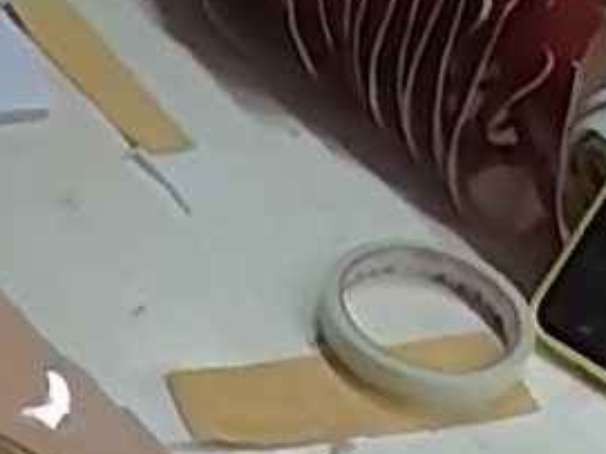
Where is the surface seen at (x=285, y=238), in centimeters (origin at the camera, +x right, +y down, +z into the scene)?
(-0.9, 0.5, 71.9)

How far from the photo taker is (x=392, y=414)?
24.42 inches

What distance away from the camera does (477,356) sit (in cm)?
65.3

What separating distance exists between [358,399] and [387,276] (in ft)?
0.232

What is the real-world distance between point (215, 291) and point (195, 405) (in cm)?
12.2

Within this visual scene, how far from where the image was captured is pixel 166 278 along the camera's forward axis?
0.697 meters

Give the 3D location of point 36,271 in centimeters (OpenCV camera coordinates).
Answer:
(-12.1, 2.1, 67.3)

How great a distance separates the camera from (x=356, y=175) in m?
0.734

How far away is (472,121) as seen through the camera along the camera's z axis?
71.3 centimetres

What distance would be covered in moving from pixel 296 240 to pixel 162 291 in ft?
0.231

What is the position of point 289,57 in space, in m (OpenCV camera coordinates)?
(-0.007, -0.085, 0.743)

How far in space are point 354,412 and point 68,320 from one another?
0.145m

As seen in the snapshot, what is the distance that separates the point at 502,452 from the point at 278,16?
24.5 centimetres

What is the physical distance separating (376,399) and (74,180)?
0.583ft

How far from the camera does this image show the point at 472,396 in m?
0.635

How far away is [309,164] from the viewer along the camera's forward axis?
73.7 centimetres

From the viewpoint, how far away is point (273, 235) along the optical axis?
28.24 inches

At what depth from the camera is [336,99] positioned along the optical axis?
2.407ft
